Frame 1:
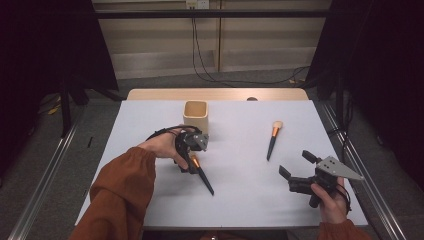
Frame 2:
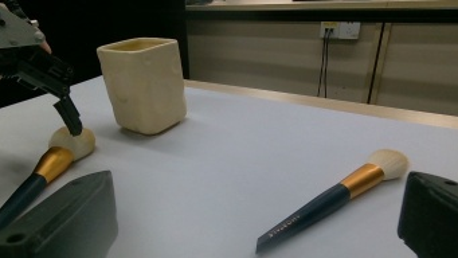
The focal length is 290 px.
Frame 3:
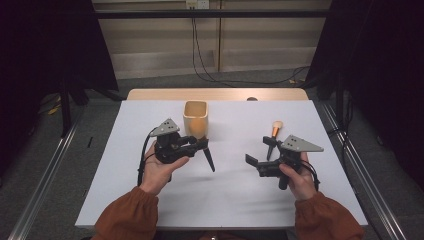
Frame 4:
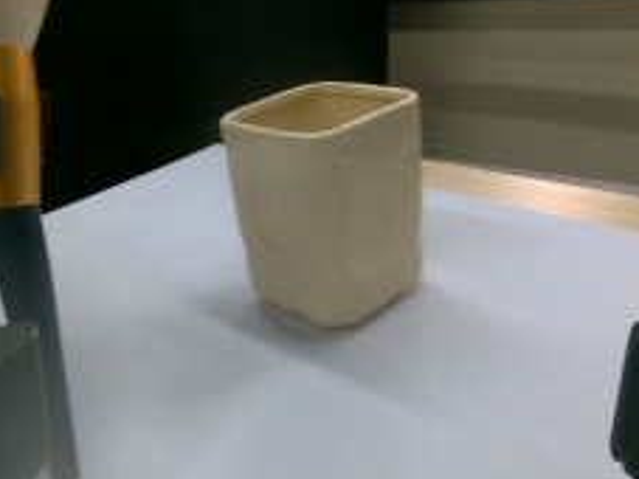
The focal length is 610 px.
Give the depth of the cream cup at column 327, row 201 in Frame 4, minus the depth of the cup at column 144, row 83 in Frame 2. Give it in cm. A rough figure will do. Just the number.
-6
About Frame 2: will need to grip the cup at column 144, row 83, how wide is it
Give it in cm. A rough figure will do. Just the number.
10
